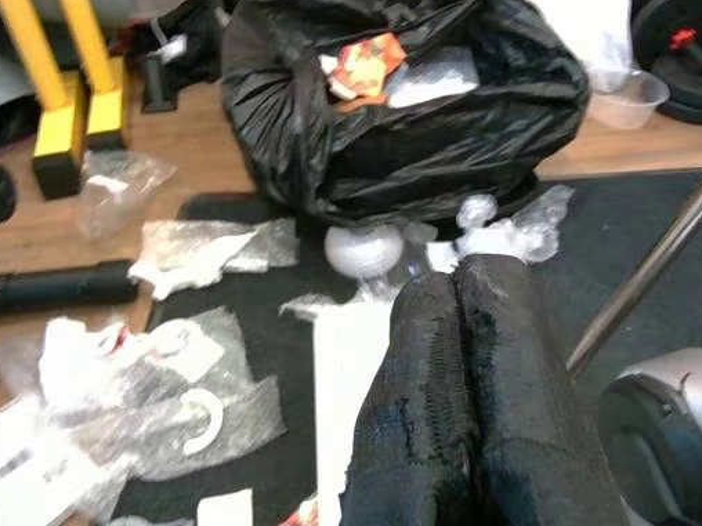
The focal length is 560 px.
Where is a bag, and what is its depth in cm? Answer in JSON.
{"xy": [300, 0], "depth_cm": 88.8}
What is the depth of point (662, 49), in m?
1.264
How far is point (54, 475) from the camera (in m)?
0.526
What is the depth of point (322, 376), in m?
0.625
